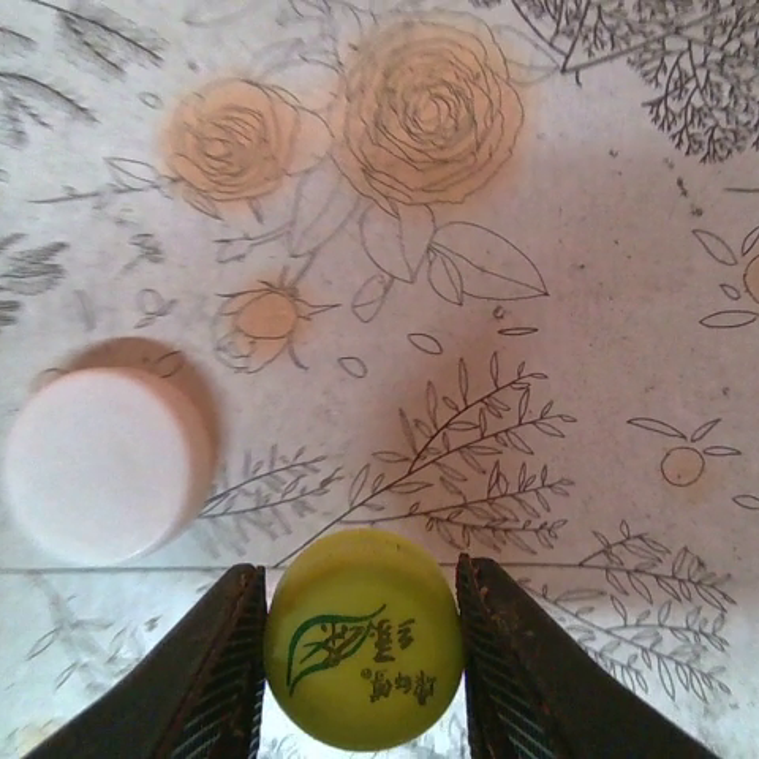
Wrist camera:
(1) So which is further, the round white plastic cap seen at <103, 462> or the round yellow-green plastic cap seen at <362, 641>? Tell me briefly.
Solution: Probably the round white plastic cap.
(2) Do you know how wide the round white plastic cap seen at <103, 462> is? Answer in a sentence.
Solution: I'd say 4.1 cm.
